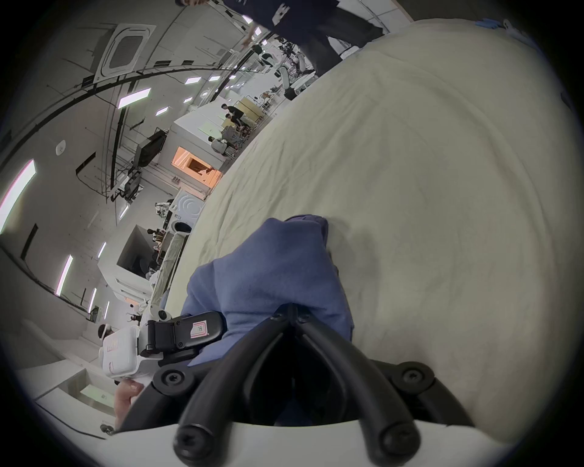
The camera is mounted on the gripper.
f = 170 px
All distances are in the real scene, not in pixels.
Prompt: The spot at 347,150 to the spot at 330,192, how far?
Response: Approximately 0.2 ft.

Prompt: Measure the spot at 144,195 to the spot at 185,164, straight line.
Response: Approximately 7.9 ft.

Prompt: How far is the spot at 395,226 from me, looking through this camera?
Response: Approximately 0.3 ft.

